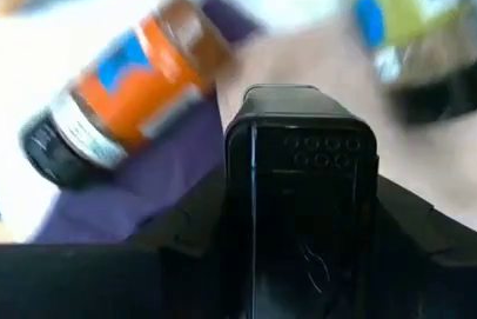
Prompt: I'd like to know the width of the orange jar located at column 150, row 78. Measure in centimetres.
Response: roughly 4.4 cm

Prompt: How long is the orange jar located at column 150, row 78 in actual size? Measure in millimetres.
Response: roughly 104 mm

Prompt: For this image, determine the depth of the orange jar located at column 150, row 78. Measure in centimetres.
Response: roughly 16.6 cm

